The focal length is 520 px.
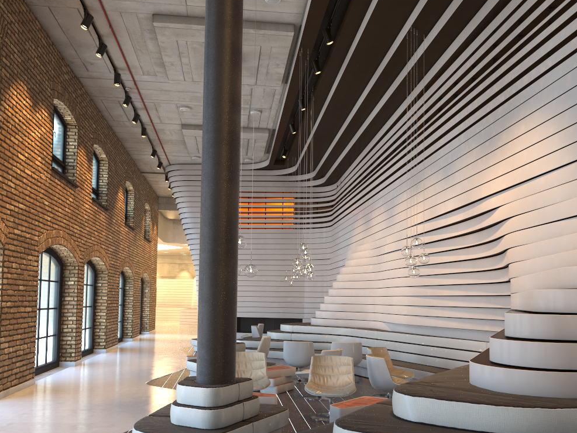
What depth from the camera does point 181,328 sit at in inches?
1005

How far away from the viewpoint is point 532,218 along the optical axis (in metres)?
5.65

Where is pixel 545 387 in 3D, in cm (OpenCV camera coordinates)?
(164, 109, 321)

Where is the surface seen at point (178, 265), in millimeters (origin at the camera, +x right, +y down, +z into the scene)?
(-8155, 3611, 37903)

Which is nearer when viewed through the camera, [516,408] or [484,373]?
[516,408]

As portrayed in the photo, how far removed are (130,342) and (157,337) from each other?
227 centimetres

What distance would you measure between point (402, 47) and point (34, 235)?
6844 millimetres

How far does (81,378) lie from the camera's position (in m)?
9.19

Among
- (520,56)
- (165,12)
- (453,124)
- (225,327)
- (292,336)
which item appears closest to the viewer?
(225,327)

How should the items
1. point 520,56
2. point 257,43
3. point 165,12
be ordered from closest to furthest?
point 520,56 → point 165,12 → point 257,43

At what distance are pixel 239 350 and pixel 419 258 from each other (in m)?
3.62

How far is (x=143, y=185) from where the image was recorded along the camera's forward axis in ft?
64.4

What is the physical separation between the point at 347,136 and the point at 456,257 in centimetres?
578

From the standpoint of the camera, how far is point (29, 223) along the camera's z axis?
8.52 metres

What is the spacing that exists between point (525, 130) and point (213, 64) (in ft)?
11.5

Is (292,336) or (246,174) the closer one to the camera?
(292,336)

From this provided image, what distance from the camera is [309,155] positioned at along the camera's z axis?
50.7 feet

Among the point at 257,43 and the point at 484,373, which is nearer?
the point at 484,373

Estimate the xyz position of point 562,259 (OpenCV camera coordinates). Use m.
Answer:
(2.47, 0.39, 4.68)

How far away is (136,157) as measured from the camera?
56.7ft

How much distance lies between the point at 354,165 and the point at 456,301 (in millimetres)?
6820

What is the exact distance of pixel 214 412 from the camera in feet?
14.4

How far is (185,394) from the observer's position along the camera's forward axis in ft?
14.9
